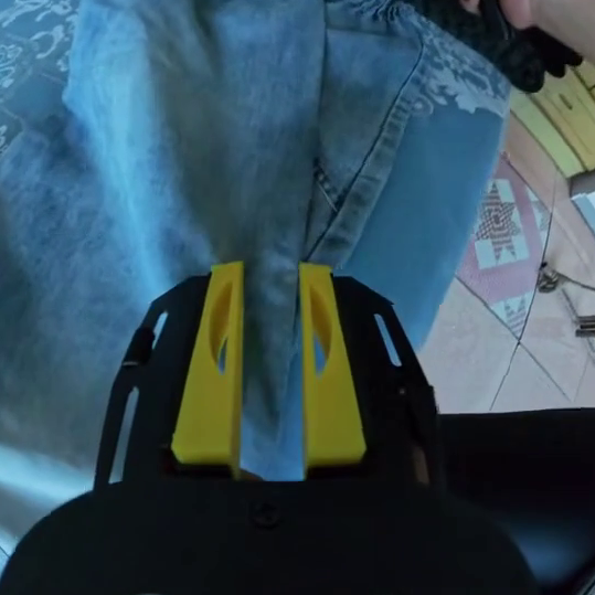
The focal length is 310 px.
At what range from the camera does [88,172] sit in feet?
0.673

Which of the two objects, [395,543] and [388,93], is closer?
[395,543]

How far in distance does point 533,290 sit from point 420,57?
145.4 cm

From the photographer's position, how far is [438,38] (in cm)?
33.5

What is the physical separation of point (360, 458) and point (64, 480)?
23.0 centimetres

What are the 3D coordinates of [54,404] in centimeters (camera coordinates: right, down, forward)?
(-17.4, 8.1, 17.5)

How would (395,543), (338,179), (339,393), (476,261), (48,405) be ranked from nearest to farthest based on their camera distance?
(395,543) → (339,393) → (48,405) → (338,179) → (476,261)

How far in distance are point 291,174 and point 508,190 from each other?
1.565 meters

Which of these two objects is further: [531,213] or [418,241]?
[531,213]

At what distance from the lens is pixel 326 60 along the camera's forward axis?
0.886 feet

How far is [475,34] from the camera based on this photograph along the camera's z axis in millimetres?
315

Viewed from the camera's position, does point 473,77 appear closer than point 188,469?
No

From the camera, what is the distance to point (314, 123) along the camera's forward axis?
0.248 metres

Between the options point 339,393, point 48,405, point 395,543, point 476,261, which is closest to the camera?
point 395,543

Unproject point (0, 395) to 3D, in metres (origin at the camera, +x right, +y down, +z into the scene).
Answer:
(-0.223, 0.080, 0.161)

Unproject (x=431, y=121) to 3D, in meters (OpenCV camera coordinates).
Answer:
(0.153, -0.191, 0.296)

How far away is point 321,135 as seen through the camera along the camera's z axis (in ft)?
0.833

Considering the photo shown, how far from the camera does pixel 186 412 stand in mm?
70

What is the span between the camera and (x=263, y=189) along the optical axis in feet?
0.719

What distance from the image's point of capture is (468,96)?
1.080ft

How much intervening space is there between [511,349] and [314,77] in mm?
1448

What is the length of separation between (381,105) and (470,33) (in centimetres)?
26.2

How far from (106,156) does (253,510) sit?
9.88 inches
